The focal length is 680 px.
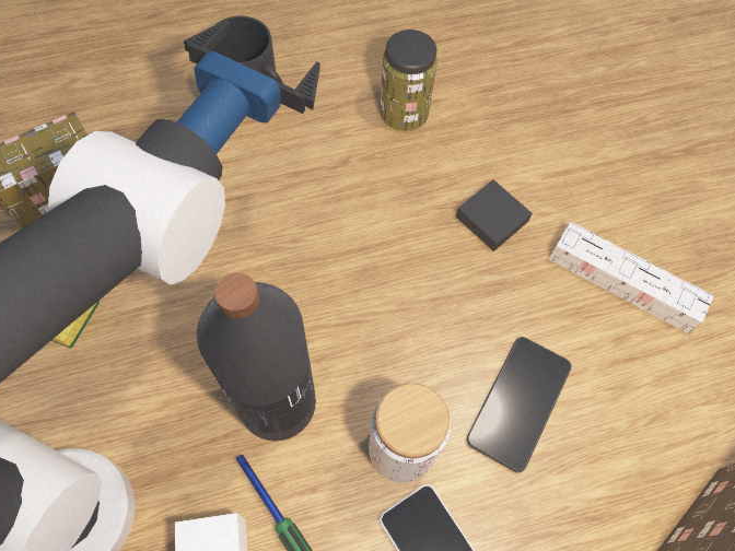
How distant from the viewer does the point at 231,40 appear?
93.1 cm

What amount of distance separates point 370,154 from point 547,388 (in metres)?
0.386

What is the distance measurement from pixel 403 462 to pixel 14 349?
0.345 m

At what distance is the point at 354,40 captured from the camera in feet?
3.305

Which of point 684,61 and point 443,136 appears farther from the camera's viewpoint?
point 684,61

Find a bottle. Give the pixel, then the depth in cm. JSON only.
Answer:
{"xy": [259, 355], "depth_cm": 52.9}

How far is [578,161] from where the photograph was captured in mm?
924

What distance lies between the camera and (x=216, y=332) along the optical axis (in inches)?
20.60

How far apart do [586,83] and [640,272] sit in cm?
32.7

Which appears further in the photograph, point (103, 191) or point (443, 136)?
point (443, 136)

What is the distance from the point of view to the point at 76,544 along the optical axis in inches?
26.34

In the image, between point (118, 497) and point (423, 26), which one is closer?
point (118, 497)

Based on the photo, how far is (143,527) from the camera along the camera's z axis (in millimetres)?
711

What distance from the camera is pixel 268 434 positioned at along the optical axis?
723 millimetres

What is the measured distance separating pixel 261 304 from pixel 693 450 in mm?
541

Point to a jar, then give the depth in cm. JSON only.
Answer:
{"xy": [408, 432], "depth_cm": 61.4}

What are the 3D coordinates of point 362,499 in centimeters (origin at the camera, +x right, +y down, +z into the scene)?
(-0.5, 24.1, 72.8)

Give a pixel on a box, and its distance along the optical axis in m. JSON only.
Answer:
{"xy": [493, 214], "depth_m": 0.857}

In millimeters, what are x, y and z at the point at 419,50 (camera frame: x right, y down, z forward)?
(64, -278, 834)

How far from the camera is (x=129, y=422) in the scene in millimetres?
757
